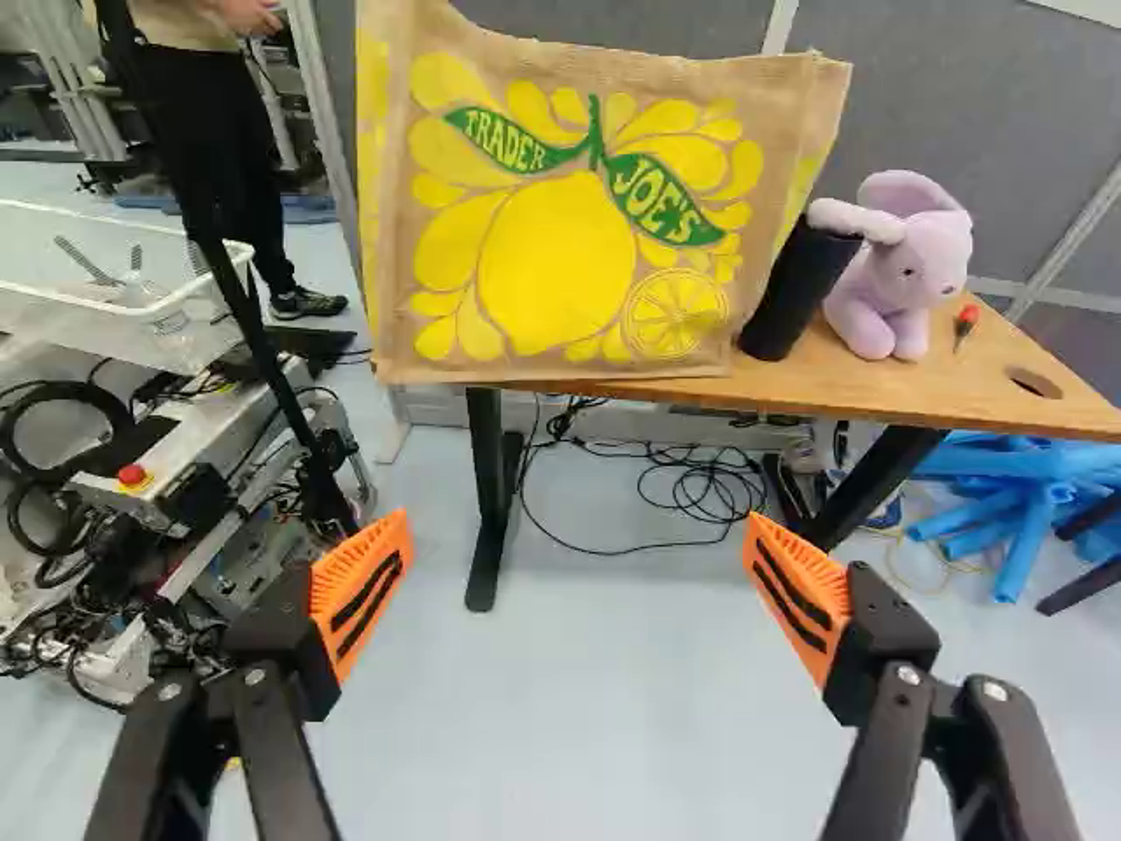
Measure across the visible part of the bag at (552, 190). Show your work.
Actual size ≈ 43.6 cm
Endpoints: (359, 190), (810, 190)
Apparent size = 810 - 359 = 451 px
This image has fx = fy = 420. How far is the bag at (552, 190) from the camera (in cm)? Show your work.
Depth = focal length × actual size / apparent size = 420 × 43.6 / 451 = 40.6 cm
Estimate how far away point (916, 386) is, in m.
0.57
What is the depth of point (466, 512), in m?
1.15
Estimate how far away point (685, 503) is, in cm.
123.5
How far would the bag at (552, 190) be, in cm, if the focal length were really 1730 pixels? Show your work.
Depth = focal length × actual size / apparent size = 1730 × 43.6 / 451 = 167.2 cm
